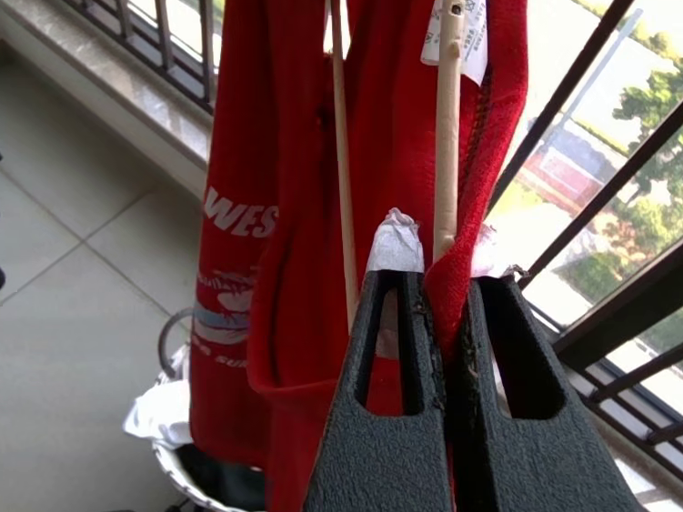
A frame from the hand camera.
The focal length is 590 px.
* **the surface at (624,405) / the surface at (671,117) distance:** 57.0 cm
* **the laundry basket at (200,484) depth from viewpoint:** 99.5 cm
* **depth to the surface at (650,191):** 81.0 cm
